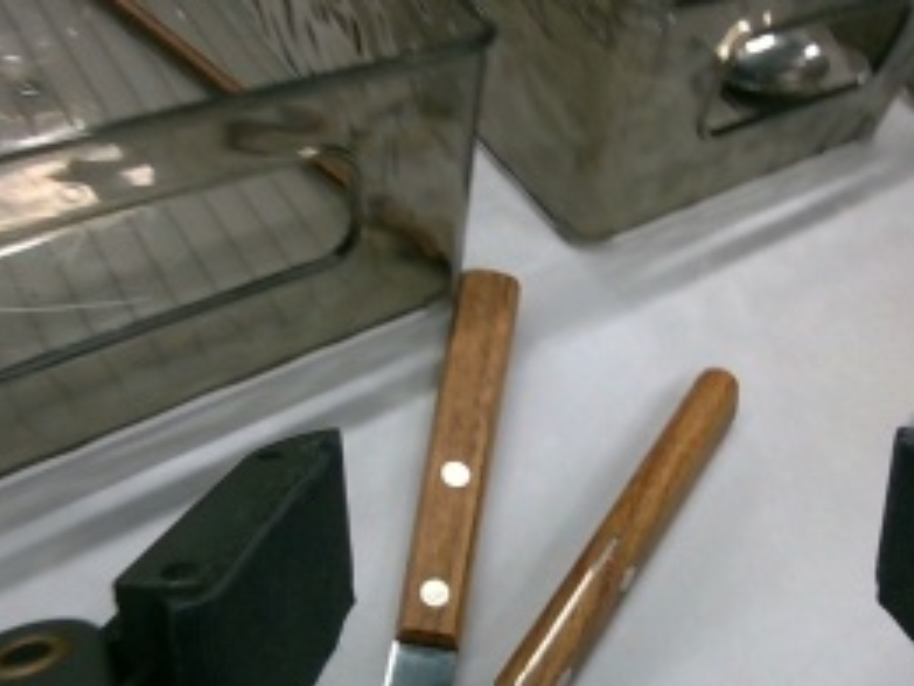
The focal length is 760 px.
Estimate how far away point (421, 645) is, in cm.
15.4
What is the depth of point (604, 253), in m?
0.233
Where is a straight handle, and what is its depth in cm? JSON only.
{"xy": [467, 418], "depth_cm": 17.8}
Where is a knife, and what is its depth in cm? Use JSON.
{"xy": [534, 680], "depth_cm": 14.6}
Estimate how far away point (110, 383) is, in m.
0.157
